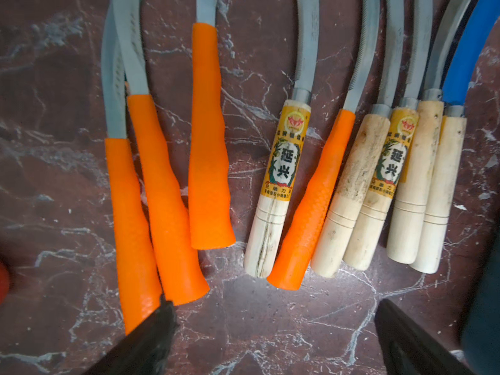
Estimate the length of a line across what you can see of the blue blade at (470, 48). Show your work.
True size ≈ 2.1 cm
Edges: (458, 43), (480, 53)
Size in pixels = √((480 − 458)² + (53 − 43)²) = 24 px
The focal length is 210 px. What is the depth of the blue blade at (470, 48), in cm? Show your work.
Distance = focal length × true size ÷ size in pixels = 210 × 2.1 ÷ 24 = 18.4 cm
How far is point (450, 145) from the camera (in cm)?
17.5
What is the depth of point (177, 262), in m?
0.158
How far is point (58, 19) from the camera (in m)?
0.135
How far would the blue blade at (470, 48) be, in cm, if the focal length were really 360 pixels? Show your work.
Distance = focal length × true size ÷ size in pixels = 360 × 2.1 ÷ 24 = 31.5 cm
